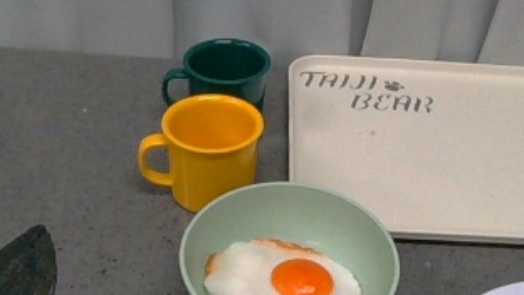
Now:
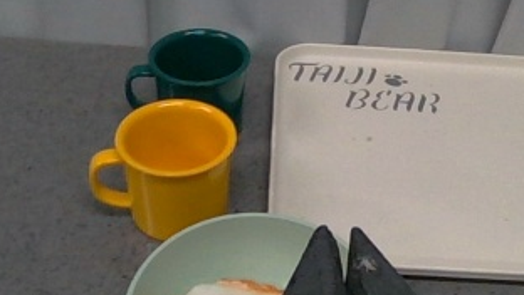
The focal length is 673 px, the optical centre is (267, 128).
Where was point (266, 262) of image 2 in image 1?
[290, 225]
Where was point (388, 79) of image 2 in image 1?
[388, 85]
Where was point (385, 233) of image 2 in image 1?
[388, 206]
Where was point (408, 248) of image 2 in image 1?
[409, 218]
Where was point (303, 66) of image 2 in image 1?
[312, 74]
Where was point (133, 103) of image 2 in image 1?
[168, 101]
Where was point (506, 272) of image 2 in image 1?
[491, 236]
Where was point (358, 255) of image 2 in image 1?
on the gripper
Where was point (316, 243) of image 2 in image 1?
on the gripper
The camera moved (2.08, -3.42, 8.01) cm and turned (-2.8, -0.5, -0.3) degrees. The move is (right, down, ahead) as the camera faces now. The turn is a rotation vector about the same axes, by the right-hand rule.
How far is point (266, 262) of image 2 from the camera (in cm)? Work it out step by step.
Same point in image 1: (290, 225)
Lens distortion: small
Without the rotation = (290, 225) rotated by (2.8, 0.5, 0.3) degrees = (295, 192)
Shift in y = 192 − 262 = -70 px
Pixels from centre = 192 − 128 = 64 px
Depth = (focal length × move down − pixels from centre × move ahead) / shift = (673 × (-3.42) − 64 × 8.01) / (-70) = (-2301.66 − 512.64) / (-70) = -2814.3 / (-70) = 40.2 cm
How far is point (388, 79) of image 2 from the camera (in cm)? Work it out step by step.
Same point in image 1: (388, 85)
Lens distortion: small
Without the rotation = (388, 85) rotated by (2.8, 0.5, 0.3) degrees = (395, 52)
Shift in y = 52 − 79 = -27 px
Pixels from centre = 52 − 128 = -76 px
Depth = (focal length × move down − pixels from centre × move ahead) / shift = (673 × (-3.42) − (-76) × 8.01) / (-27) = (-2301.66 − (-608.76)) / (-27) = -1692.9 / (-27) = 62.7 cm
